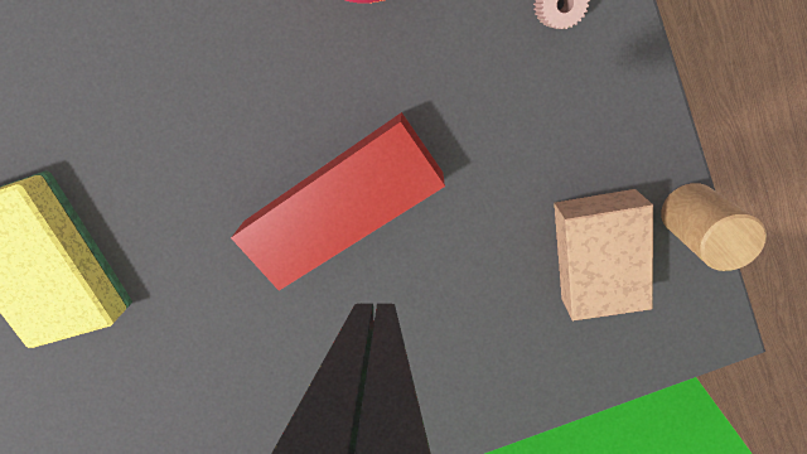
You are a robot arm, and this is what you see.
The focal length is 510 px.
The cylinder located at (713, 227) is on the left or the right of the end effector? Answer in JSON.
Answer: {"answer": "right"}
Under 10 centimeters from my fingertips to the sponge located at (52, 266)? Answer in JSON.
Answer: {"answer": false}
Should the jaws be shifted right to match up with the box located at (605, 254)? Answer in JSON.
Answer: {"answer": true}
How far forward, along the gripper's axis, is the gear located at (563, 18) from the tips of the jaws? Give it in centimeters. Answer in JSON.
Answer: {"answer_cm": 14.4}
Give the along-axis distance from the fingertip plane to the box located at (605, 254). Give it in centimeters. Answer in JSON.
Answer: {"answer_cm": 13.0}
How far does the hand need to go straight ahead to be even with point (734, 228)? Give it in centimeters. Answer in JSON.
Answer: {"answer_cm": 11.0}
